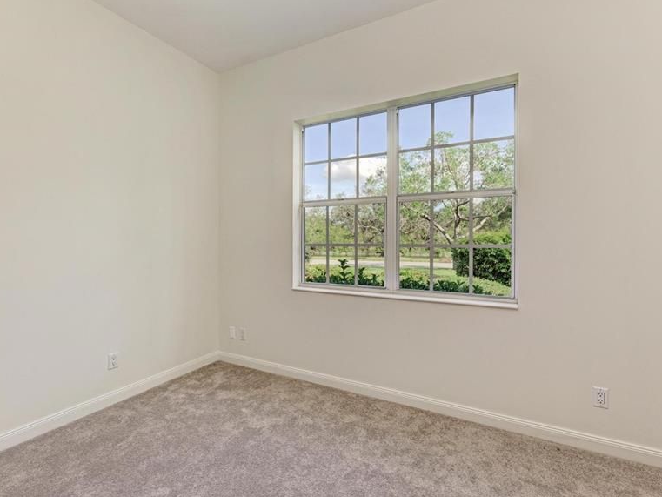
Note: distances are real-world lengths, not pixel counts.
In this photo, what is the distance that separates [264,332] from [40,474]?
5.63 feet

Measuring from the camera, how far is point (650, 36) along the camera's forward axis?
1.80 meters

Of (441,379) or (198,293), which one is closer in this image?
(441,379)

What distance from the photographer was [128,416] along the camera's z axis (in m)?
2.49

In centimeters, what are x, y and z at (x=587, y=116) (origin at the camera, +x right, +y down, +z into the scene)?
(148, -77, 197)

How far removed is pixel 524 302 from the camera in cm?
218

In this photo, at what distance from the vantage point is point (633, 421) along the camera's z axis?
6.26ft

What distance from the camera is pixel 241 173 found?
3415 millimetres

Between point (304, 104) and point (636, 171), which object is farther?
point (304, 104)

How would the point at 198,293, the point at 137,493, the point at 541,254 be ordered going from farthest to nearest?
the point at 198,293 → the point at 541,254 → the point at 137,493

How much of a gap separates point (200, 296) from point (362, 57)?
2.56 metres

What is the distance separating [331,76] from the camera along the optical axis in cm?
288

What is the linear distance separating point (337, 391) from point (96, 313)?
189 cm

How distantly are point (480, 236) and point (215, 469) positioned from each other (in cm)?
212

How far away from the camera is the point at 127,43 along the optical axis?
274 centimetres

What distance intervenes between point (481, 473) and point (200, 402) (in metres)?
1.94

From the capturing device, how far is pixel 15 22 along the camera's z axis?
83.6 inches

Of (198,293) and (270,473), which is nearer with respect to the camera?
(270,473)

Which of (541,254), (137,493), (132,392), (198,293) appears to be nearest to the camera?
(137,493)

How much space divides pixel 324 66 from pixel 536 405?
9.55ft

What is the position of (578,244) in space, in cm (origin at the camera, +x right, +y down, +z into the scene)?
(145, -3, 202)

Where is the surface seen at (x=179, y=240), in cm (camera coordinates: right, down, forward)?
(-136, -8, 321)

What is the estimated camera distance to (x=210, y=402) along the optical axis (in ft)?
8.79
